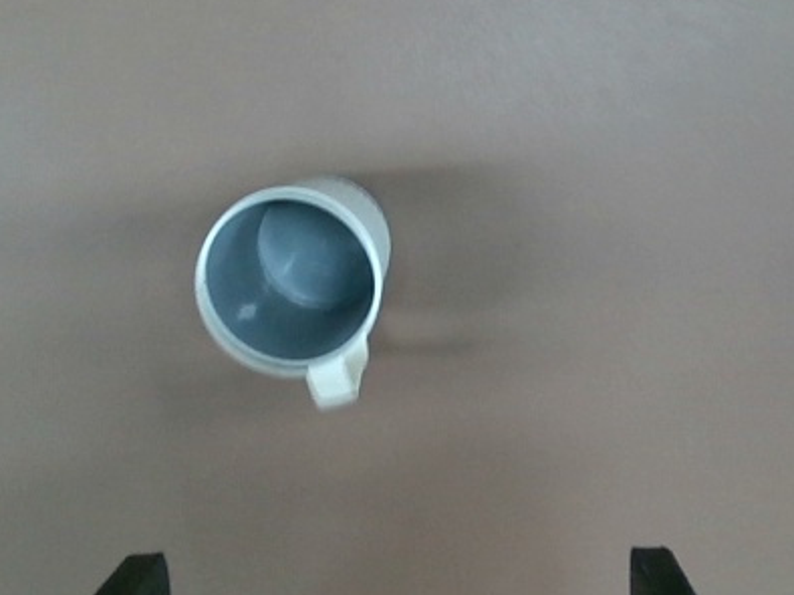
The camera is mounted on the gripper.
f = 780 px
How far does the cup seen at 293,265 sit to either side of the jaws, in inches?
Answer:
left by 3.0 in
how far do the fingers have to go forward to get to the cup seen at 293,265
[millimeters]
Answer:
about 281 mm
